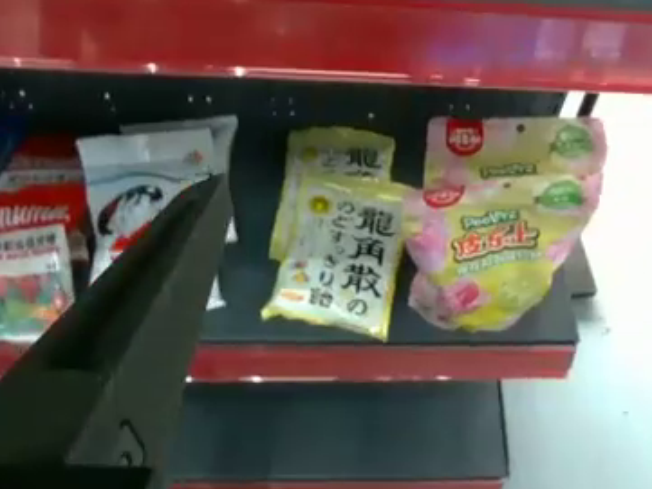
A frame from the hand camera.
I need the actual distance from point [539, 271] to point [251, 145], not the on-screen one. 391 millimeters.
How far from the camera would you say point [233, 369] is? 648 millimeters.
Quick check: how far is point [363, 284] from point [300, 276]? 67 millimeters.
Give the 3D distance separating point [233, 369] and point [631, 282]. 982 millimeters.
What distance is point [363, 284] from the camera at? 640 millimeters.
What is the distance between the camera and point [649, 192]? 1410 millimeters.
